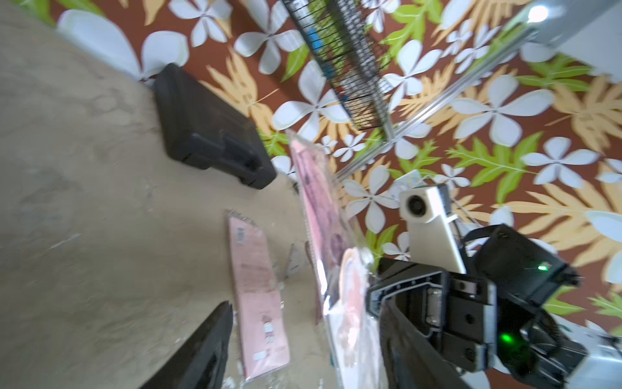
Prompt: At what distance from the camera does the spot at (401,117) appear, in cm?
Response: 86.0

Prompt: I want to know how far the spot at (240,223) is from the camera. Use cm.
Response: 38.7

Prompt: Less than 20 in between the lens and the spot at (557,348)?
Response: yes

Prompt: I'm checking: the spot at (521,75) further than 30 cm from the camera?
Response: yes

